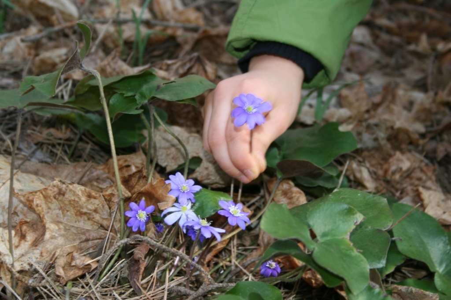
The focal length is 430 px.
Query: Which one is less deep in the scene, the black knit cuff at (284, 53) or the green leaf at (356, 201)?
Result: green leaf
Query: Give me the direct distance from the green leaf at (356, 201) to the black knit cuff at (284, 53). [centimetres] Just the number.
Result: 14.0
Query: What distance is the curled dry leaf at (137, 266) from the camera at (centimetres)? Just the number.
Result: 25.2
